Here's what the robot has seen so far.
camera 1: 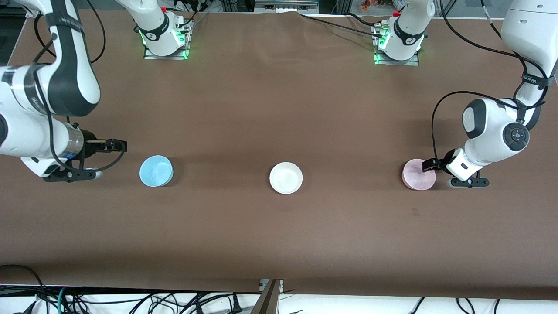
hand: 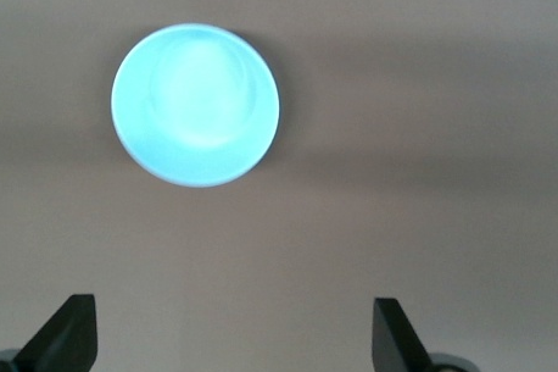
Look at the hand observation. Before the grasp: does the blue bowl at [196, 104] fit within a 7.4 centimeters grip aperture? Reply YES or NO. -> NO
